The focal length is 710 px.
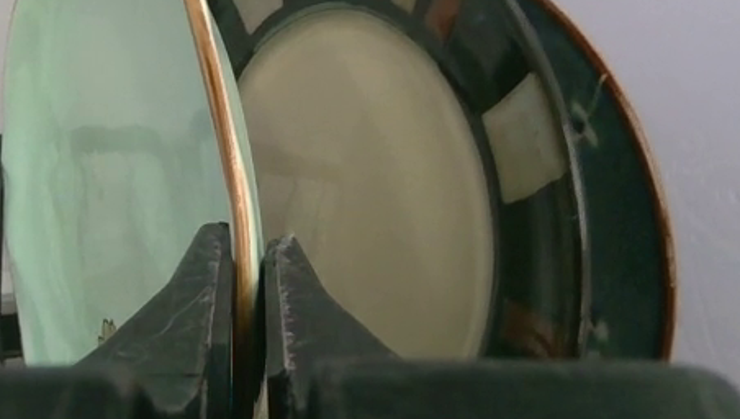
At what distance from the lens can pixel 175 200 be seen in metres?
0.184

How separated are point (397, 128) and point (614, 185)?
0.219ft

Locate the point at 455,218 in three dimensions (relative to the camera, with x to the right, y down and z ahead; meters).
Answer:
(0.023, 0.002, 0.207)

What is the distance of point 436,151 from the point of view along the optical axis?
0.213 m

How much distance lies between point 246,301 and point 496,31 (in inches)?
4.09

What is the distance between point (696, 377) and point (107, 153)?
201 mm

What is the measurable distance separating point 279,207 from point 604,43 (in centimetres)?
21.3

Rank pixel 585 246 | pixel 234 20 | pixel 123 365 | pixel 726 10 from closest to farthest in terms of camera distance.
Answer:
pixel 123 365, pixel 585 246, pixel 234 20, pixel 726 10

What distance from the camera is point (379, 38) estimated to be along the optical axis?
0.226 metres

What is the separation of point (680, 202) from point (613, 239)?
20.1cm

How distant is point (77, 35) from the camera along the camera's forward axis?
0.685 ft

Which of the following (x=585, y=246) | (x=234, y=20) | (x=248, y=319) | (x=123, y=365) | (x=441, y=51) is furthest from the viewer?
(x=234, y=20)

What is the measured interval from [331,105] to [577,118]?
0.289 feet

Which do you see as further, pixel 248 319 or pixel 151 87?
pixel 151 87

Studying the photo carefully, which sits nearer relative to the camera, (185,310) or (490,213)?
(185,310)

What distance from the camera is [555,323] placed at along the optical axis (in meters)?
0.171

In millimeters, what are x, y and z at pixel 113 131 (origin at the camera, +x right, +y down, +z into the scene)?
(-78, -24, 207)

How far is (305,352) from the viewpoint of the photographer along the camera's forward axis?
0.281 feet

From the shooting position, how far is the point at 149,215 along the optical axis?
200 mm

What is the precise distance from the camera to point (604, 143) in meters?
0.193

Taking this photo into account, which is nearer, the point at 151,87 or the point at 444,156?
the point at 151,87

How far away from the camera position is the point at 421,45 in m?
0.210

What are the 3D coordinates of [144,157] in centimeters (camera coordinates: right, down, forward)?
(-6.4, -1.5, 19.4)
